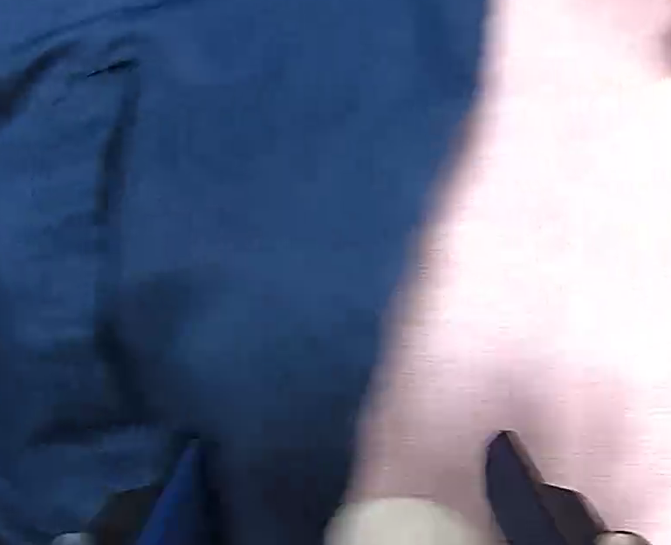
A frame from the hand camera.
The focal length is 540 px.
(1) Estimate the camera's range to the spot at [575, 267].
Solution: Maybe 15.7 centimetres.
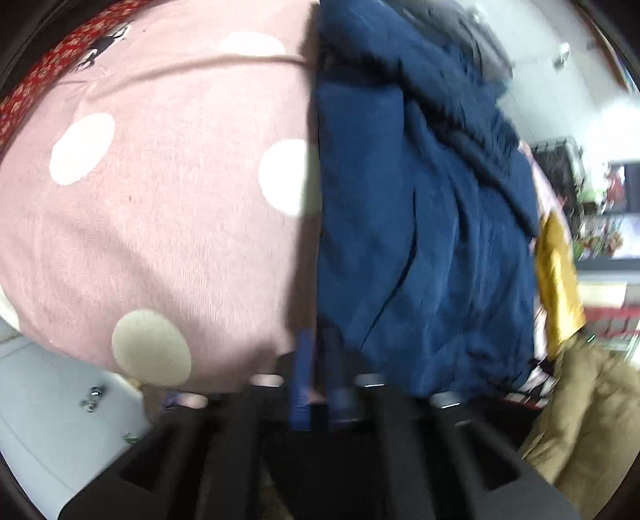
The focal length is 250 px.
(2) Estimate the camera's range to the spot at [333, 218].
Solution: Maybe 19.2 centimetres.
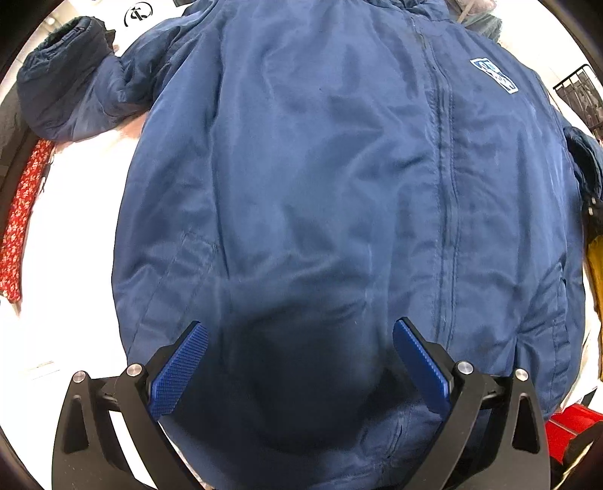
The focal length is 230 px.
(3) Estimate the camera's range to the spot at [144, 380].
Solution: Maybe 5.9 centimetres.
